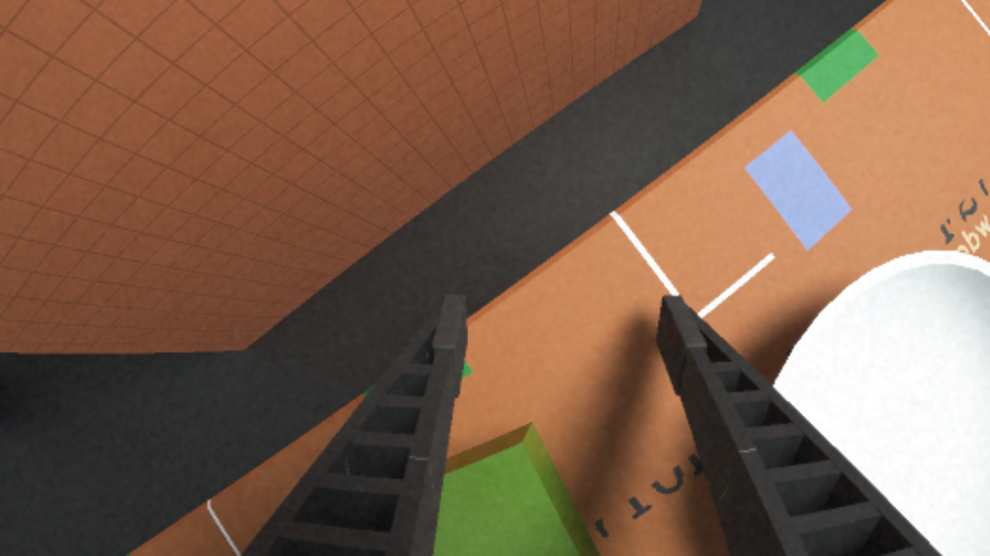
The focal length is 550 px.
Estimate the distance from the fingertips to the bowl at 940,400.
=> 10.9 cm
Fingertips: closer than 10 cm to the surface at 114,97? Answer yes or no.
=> No
